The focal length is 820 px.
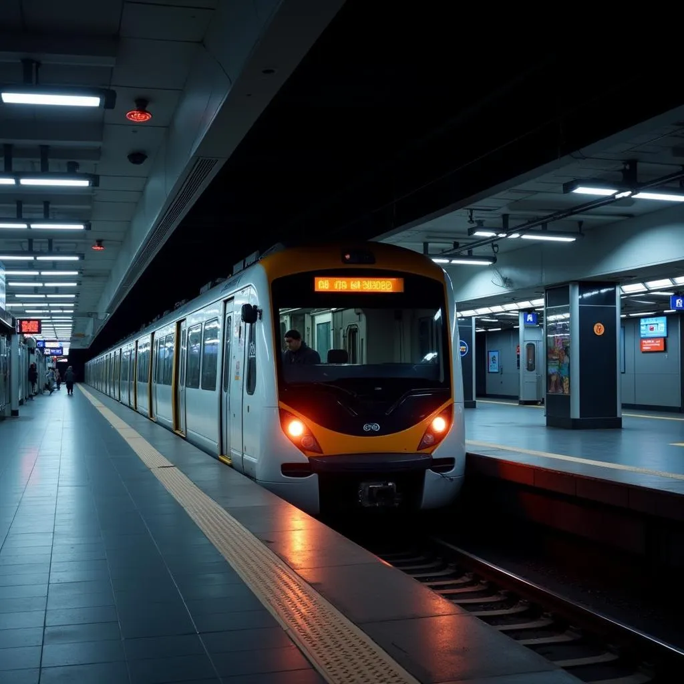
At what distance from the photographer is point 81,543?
5.98 meters

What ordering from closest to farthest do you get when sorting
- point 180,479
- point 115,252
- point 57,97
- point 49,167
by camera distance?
point 57,97, point 180,479, point 49,167, point 115,252

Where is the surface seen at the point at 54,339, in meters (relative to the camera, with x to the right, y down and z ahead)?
(-25.02, -0.20, 71.31)

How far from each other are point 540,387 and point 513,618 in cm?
2249

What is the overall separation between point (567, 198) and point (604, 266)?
2.92 m

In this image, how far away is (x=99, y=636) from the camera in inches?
151

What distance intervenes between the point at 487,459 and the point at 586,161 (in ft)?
14.2

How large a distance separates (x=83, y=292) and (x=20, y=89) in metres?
24.6

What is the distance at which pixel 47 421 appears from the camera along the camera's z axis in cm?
1984

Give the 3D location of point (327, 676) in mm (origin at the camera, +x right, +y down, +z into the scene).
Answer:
(-57, 1336, 3270)

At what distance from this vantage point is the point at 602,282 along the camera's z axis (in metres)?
17.0

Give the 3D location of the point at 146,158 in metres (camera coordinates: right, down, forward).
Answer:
(-2.90, -2.73, 12.19)

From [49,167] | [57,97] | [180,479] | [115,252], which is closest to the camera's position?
[57,97]

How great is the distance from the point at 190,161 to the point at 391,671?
6273 mm

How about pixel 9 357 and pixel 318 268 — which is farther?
pixel 9 357

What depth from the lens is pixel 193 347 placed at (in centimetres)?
1292

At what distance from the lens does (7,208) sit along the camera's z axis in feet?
52.8

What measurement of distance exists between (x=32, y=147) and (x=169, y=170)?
2.60 m

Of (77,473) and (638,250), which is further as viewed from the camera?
(638,250)

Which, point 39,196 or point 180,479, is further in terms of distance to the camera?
point 39,196

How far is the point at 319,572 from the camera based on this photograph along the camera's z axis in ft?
16.6

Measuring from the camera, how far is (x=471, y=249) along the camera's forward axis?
18.7 m

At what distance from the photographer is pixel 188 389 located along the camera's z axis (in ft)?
43.5
